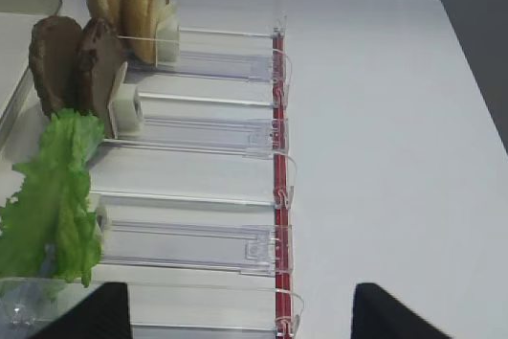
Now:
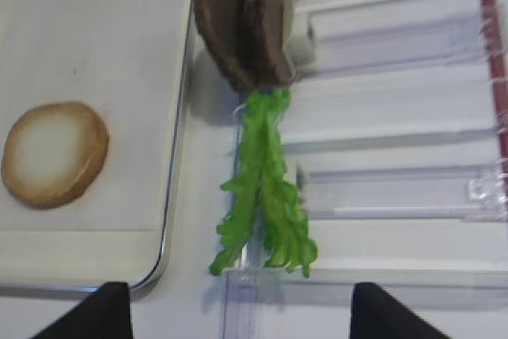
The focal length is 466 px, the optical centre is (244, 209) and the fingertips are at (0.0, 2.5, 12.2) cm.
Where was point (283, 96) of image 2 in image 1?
[97, 124]
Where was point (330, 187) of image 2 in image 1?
[130, 235]
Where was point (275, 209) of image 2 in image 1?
[68, 222]
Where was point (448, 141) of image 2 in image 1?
[237, 210]
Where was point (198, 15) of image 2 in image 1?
[33, 53]
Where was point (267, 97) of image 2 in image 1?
[79, 114]
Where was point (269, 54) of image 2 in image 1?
[93, 99]
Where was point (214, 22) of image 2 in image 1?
[46, 60]
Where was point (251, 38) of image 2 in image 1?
[79, 81]
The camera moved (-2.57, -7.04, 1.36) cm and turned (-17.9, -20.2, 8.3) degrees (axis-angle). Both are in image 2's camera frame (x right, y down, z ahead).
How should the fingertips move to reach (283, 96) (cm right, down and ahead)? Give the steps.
Same point in image 1: (97, 124)
Lens distortion: small
Without the rotation = (97, 124) rotated by (17.9, 20.2, -8.3) degrees = (238, -20)
Disparity in y = -20 - 96 = -116 px
Pixels from centre = -20 - 209 = -229 px
Depth = (focal length * move down - pixels from centre * move ahead) / disparity = (466 * (-7.04) - (-229) * 1.36) / (-116) = (-3280.64 - (-311.44)) / (-116) = -2969.2 / (-116) = 25.6 cm
Right of the camera = (x - centre x) * depth / focal length = (283 - 244) * 25.6 / 466 = 2.1 cm
Down from the camera = (y - centre y) * depth / focal length = (96 - 209) * 25.6 / 466 = -6.2 cm
From the fingertips = (right, down, depth) - fingertips = (2.1, -6.2, 25.6) - (0.0, 2.5, 12.2) = (2.1, -8.7, 13.4) cm
Between the fingers? no
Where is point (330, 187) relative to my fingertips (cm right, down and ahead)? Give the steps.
Same point in image 1: (130, 235)
Lens distortion: small
Without the rotation = (130, 235) rotated by (17.9, 20.2, -8.3) degrees = (291, 91)
Disparity in y = 91 - 187 = -96 px
Pixels from centre = 91 - 209 = -118 px
Depth = (focal length * move down - pixels from centre * move ahead) / disparity = (466 * (-7.04) - (-118) * 1.36) / (-96) = (-3280.64 - (-160.48)) / (-96) = -3120.16 / (-96) = 32.5 cm
Right of the camera = (x - centre x) * depth / focal length = (330 - 244) * 32.5 / 466 = 6.0 cm
Down from the camera = (y - centre y) * depth / focal length = (187 - 209) * 32.5 / 466 = -1.5 cm
From the fingertips = (right, down, depth) - fingertips = (6.0, -1.5, 32.5) - (0.0, 2.5, 12.2) = (6.0, -4.0, 20.3) cm
Between the fingers? no
